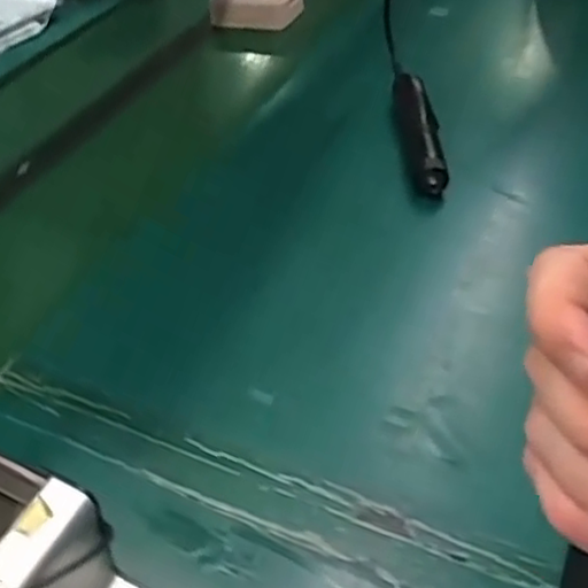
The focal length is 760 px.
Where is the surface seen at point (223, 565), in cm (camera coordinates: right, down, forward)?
(-4.4, 16.5, 47.4)

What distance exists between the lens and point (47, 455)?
0.530 m

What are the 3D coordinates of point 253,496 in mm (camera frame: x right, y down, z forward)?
(-27, 131, 505)

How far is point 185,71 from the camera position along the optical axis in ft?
3.222

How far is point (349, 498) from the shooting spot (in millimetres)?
506

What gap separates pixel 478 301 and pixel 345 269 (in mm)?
122

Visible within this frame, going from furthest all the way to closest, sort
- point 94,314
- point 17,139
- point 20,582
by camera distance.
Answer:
point 17,139 > point 94,314 > point 20,582

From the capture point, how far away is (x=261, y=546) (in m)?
0.483

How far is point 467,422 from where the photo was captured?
21.20 inches

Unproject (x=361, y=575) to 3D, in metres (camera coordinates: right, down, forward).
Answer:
(0.039, 0.166, 0.470)

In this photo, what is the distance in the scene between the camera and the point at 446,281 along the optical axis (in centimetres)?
66.1

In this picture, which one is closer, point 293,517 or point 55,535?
point 55,535

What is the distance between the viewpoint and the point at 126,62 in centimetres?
109.2

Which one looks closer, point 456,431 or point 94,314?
point 456,431

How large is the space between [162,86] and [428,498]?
642 mm

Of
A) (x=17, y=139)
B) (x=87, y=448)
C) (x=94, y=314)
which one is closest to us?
(x=87, y=448)

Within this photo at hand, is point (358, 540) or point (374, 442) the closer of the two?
point (358, 540)

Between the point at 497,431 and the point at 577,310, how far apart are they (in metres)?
0.326

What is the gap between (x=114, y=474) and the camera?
0.515 m

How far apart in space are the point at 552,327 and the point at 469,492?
12.36 inches

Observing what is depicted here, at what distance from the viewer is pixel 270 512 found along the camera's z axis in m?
0.497

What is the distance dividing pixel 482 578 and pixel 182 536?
0.181m

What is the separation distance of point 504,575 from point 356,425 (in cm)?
13.2
